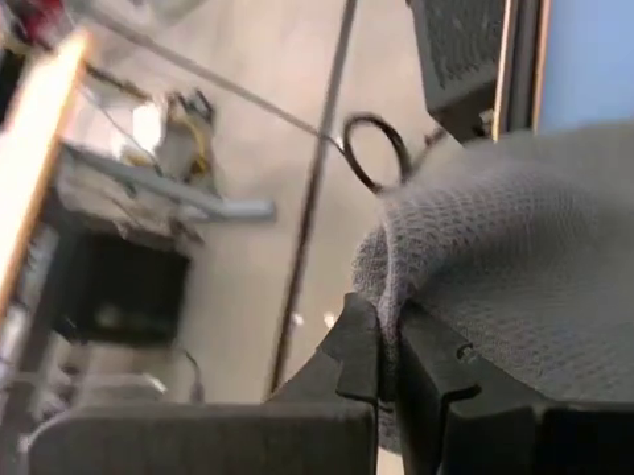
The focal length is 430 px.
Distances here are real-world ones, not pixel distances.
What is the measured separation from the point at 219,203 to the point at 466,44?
1.667 m

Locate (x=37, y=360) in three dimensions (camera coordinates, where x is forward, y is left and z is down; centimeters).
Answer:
(182.9, 114.6, 50.9)

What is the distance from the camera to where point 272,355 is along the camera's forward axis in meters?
1.790

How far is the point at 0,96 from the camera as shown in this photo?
2.315 m

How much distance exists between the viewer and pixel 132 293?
6.829ft

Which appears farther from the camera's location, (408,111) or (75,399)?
(75,399)

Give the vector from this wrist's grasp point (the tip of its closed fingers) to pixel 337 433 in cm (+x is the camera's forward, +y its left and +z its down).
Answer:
(-7.3, 1.7, -0.4)

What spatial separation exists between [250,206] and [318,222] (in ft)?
1.390

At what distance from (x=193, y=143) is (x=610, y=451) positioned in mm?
2695

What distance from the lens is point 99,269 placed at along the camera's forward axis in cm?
197.5

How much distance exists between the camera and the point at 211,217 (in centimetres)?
226.0

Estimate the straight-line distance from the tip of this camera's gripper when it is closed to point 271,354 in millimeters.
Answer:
1766

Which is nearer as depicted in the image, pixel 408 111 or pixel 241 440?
pixel 241 440

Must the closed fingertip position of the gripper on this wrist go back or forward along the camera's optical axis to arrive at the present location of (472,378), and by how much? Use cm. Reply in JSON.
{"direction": "back", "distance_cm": 4.7}

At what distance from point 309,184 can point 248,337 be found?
0.735 meters

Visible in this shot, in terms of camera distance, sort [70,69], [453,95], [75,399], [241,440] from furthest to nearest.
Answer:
[75,399] > [70,69] > [453,95] > [241,440]

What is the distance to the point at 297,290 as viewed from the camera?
1.800 meters

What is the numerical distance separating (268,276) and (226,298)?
12.23 inches

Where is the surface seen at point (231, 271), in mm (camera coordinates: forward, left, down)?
(2153, 417, 167)

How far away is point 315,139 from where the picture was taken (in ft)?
6.532

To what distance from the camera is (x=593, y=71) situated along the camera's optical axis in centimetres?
27.1

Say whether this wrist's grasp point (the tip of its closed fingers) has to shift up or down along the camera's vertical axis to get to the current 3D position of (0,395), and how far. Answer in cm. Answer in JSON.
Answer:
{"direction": "down", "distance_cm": 60.1}

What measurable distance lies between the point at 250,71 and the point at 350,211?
54.95 inches

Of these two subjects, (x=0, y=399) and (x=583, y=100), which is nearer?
(x=583, y=100)

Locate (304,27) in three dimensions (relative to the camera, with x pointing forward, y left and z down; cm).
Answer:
(234.1, 6.5, -114.6)

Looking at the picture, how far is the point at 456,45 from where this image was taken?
25.73 inches

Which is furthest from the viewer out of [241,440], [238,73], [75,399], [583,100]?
[238,73]
